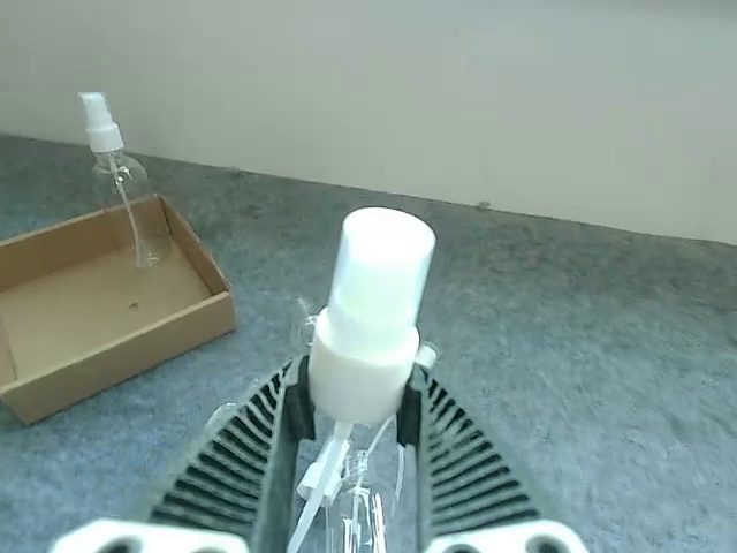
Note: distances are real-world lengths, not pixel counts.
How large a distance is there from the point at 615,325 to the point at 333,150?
30.1cm

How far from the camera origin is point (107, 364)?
348mm

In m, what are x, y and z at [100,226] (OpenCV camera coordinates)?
(-0.235, -0.043, 0.437)

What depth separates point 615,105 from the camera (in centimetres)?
42.5

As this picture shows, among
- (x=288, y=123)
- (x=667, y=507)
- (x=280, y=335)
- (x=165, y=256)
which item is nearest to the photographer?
(x=667, y=507)

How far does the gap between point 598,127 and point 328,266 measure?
0.258 metres

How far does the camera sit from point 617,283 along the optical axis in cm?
45.0

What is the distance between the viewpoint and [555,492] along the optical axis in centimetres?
32.3

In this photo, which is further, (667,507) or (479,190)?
(479,190)

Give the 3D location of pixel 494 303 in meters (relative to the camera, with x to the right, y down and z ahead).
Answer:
(0.094, 0.022, 0.431)

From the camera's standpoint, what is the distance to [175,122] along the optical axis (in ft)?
1.732

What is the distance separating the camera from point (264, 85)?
47.9cm

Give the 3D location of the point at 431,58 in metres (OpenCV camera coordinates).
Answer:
(0.041, -0.181, 0.430)

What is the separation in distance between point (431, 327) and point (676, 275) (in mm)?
228

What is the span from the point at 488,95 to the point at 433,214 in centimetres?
12.0

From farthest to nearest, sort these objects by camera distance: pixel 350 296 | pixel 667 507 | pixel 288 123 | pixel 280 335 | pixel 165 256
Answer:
pixel 288 123, pixel 165 256, pixel 280 335, pixel 667 507, pixel 350 296

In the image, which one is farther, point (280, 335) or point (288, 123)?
point (288, 123)

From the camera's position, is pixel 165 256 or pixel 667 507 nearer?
pixel 667 507

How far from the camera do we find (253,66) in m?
0.469

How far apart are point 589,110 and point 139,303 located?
0.398 meters

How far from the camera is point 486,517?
0.082 metres

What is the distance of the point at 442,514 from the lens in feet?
0.271

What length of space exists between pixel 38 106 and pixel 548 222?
0.543 metres
